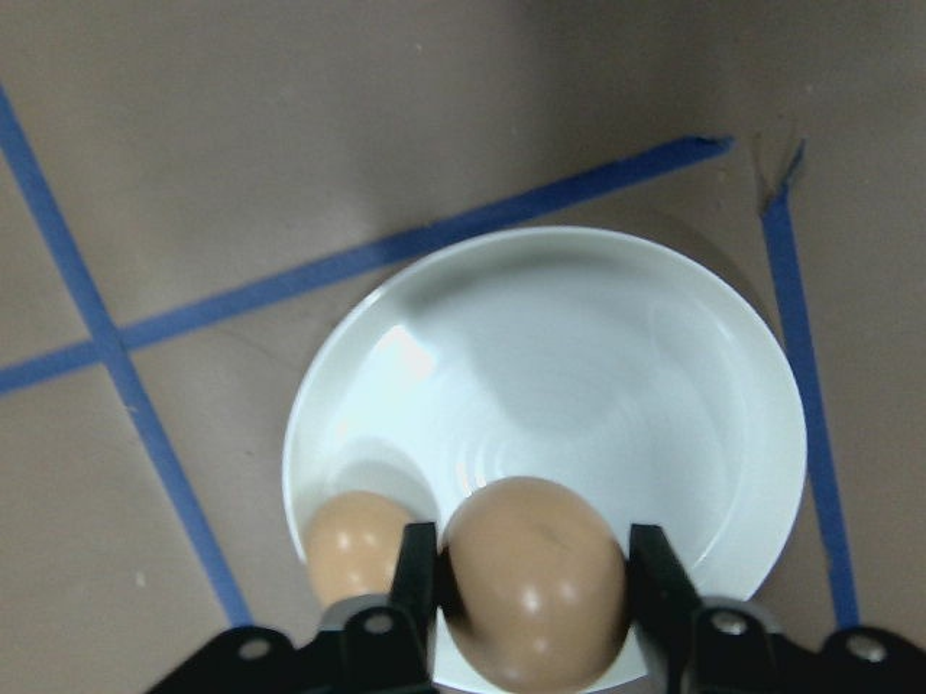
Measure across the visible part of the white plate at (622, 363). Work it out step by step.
Physical size ≈ 17.2 cm
Edge pixels: (303, 380), (803, 426)
Size in pixels = √((803 − 303)² + (426 − 380)²) = 502 px
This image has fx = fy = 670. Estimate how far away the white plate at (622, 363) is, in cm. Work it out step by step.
Distance from the camera = focal length × physical size / size in pixels = 670 × 17.2 / 502 = 23.0 cm
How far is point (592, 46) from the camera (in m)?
0.215
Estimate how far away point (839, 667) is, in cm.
9.7
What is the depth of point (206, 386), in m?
0.245
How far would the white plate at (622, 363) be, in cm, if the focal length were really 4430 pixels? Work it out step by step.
Distance from the camera = focal length × physical size / size in pixels = 4430 × 17.2 / 502 = 151.8 cm
